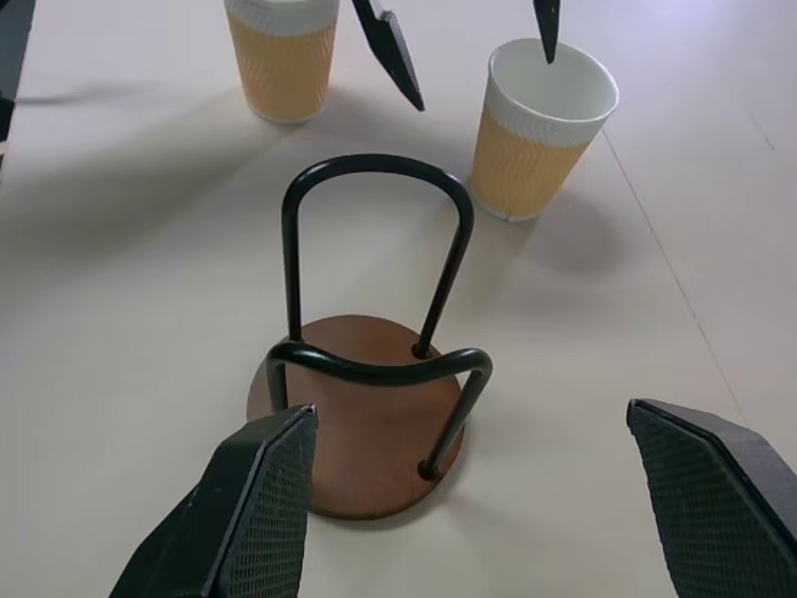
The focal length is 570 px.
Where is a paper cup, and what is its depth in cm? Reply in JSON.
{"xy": [536, 162], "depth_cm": 32.6}
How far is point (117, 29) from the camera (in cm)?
38.0
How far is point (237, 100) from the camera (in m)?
0.371
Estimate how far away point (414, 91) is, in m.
0.276
